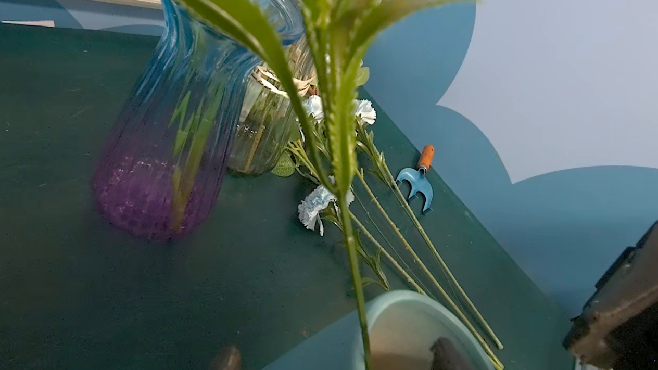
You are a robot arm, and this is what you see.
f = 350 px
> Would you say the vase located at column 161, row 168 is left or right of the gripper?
left
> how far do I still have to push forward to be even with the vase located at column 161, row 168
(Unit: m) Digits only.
0.166
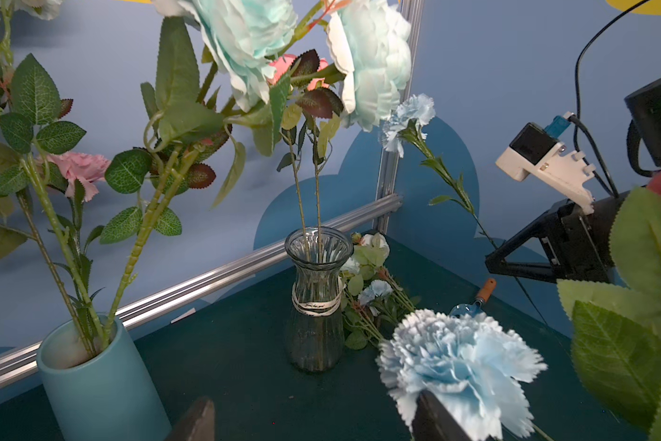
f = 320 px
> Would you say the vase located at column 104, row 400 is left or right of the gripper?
left
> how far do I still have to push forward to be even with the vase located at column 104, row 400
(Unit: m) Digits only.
0.119
